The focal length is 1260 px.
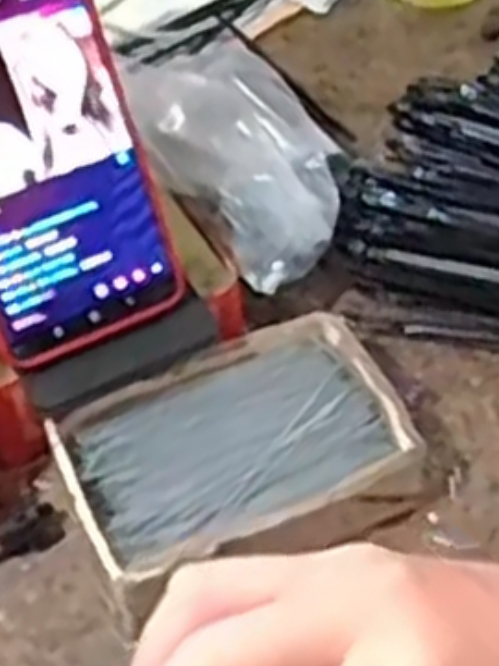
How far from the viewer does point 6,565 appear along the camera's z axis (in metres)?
0.51

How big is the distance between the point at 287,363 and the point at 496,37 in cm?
29.3

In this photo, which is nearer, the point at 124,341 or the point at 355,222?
the point at 124,341

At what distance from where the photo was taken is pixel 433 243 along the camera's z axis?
1.902ft

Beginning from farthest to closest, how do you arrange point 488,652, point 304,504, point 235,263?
point 235,263
point 304,504
point 488,652

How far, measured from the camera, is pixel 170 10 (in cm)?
74.4

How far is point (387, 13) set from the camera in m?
0.76

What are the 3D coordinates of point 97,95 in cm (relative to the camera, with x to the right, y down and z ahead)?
(-5.9, -9.2, 48.2)

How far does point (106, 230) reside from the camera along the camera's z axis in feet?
1.63

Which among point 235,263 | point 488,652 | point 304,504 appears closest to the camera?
point 488,652

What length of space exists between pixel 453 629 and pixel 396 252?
12.50 inches

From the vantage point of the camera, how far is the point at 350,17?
75.8 cm

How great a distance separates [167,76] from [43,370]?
159mm

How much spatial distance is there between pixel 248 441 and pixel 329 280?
3.92 inches

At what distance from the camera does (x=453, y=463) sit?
53.3 centimetres

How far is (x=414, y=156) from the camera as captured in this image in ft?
2.02

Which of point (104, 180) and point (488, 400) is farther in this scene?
point (488, 400)

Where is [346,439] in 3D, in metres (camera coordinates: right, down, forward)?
(0.039, 0.042, 0.513)

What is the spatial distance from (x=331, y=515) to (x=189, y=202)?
155 mm

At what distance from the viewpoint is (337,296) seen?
593 millimetres

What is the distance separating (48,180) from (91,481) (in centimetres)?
11.9

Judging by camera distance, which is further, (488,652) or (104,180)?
(104,180)

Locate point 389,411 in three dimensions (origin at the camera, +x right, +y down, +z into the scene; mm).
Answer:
(56, 31, 511)
